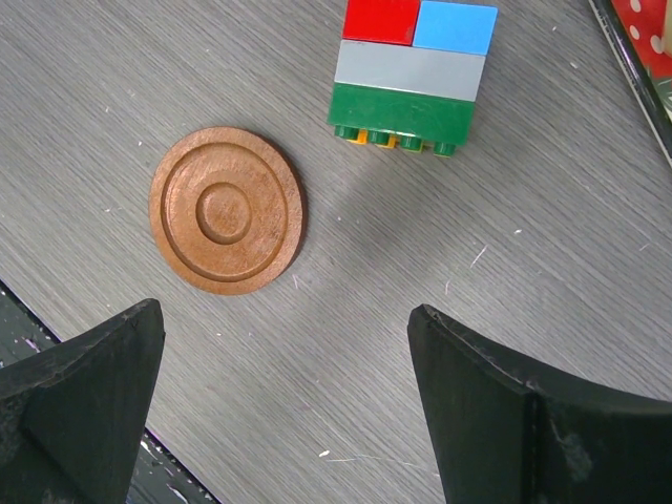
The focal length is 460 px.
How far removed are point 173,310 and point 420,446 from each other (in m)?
0.194

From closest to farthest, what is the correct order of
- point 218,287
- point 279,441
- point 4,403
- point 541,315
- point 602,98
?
point 4,403
point 602,98
point 541,315
point 218,287
point 279,441

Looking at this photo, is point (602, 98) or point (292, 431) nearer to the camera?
point (602, 98)

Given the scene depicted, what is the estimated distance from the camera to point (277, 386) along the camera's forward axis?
31.5cm

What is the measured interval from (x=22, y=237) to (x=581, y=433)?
0.394 m

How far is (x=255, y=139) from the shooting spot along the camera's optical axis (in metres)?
0.276

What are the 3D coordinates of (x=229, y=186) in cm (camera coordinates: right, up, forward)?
(-6.9, 4.2, 29.0)

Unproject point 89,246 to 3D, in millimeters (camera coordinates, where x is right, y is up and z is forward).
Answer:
(-186, 4, 326)

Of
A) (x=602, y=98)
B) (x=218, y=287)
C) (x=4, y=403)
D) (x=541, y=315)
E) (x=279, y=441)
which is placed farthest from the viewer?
(x=279, y=441)

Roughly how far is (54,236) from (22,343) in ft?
0.332

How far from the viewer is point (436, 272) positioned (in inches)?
11.09

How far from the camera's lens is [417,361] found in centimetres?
14.2

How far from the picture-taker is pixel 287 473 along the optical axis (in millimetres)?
325

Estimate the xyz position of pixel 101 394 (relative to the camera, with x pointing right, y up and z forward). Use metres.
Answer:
(-0.052, -0.032, 0.096)

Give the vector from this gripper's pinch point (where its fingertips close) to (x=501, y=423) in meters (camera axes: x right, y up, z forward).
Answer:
(0.048, -0.012, -0.061)

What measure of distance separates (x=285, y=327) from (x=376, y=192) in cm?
10.8

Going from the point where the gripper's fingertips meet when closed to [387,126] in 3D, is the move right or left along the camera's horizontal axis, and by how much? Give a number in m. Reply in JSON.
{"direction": "right", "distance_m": 0.040}

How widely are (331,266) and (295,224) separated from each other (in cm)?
3.6

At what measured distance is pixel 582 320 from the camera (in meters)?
0.270

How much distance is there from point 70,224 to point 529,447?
34.5 cm

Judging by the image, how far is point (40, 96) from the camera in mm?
313

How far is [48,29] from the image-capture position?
304 millimetres

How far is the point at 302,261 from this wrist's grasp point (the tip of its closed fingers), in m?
0.149

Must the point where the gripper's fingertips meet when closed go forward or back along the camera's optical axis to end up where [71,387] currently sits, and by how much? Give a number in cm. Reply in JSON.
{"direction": "back", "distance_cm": 6.5}

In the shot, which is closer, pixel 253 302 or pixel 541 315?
pixel 541 315

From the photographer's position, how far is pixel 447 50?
20.1 cm

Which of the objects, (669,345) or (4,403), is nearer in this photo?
(4,403)
